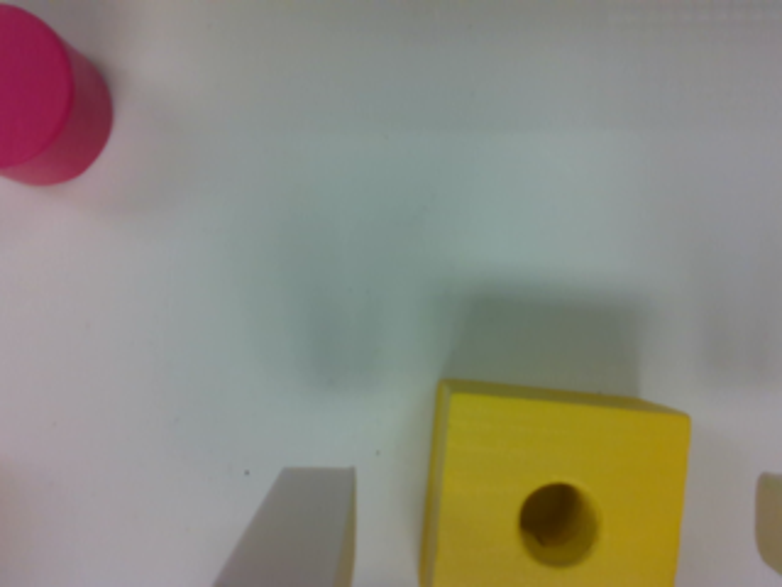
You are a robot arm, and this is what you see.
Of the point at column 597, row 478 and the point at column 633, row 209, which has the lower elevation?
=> The point at column 633, row 209
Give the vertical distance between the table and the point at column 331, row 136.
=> 0.0 cm
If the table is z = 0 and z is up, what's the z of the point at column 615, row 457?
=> 3.1 cm
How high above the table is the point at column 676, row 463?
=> 3.1 cm
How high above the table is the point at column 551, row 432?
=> 3.0 cm
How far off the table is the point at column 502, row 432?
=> 3.0 cm
